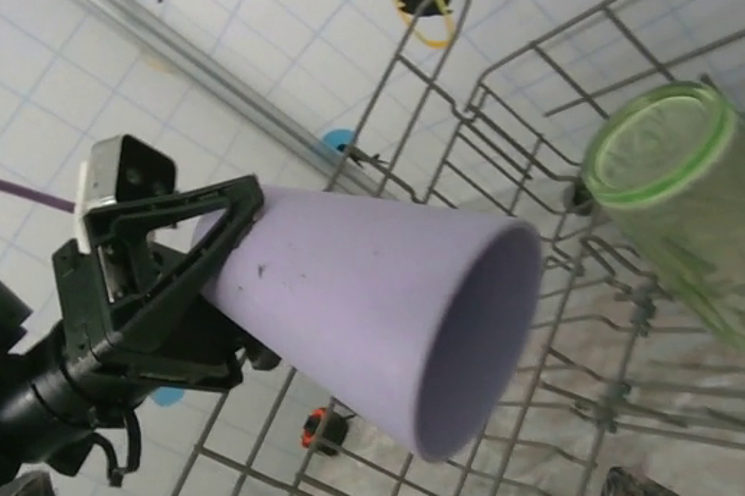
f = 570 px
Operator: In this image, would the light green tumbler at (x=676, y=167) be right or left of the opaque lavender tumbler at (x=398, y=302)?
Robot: right
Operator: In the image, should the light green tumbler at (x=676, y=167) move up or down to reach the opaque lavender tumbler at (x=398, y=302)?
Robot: down
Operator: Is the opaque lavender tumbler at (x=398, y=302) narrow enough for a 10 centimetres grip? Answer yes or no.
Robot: yes
